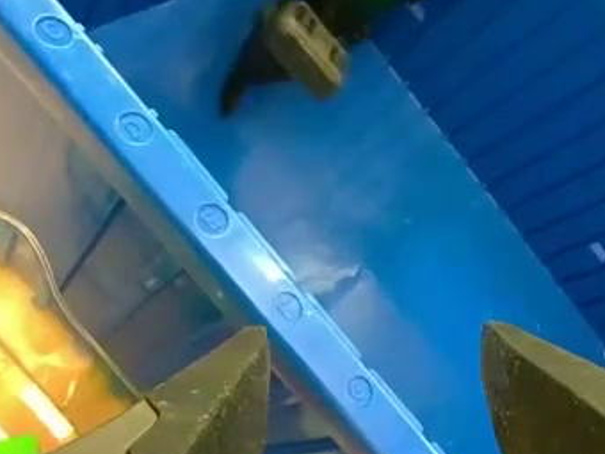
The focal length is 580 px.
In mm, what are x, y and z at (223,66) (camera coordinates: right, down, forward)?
(-54, -110, 403)

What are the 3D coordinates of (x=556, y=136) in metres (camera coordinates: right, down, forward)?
(0.198, -0.071, 0.443)

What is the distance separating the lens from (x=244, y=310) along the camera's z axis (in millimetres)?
155

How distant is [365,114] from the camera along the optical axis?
460 mm

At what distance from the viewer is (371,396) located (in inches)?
6.34

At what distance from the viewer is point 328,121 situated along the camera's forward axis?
0.437 meters

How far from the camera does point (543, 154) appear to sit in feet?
1.494

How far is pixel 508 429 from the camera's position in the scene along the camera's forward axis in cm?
9.0

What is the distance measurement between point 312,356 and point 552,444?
0.085m

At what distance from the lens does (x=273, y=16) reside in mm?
329

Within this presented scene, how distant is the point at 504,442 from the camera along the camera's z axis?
0.091m

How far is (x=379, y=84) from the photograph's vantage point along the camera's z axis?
1.586 feet

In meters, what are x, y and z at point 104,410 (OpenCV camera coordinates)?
(-0.104, 0.097, 0.304)
